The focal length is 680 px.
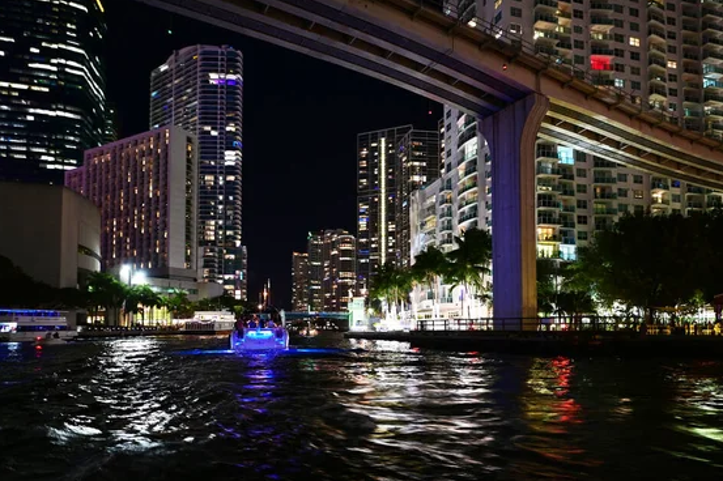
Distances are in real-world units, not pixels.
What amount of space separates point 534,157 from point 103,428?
4473 cm

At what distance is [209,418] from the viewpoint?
1499 centimetres

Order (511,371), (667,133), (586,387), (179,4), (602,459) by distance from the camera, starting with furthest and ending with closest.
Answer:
1. (667,133)
2. (179,4)
3. (511,371)
4. (586,387)
5. (602,459)

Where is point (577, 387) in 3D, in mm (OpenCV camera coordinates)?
(6918, 4717, 21696)

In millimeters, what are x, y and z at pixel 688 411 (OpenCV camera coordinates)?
(7638, 3987, 15758)

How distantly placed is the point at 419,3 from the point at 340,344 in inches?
1712

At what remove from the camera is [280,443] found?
11.9 meters

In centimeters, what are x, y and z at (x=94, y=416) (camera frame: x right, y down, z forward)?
(-601, 396, 1544)

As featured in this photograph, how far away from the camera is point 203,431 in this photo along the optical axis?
518 inches

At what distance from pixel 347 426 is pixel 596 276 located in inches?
2538

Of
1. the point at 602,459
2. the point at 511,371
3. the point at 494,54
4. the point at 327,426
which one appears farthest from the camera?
the point at 494,54

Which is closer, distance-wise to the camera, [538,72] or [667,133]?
[538,72]

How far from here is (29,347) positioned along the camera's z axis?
216 feet

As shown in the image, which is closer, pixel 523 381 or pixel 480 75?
pixel 523 381

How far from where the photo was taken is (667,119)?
69.9 m

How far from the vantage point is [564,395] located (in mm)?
19266

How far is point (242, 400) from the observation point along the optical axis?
18431 millimetres

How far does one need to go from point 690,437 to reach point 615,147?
198 ft

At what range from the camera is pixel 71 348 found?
203 ft

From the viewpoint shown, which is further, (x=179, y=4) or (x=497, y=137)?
(x=497, y=137)

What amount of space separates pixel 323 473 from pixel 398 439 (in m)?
2.87

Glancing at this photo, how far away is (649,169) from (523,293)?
105 feet

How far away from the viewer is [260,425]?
1400cm
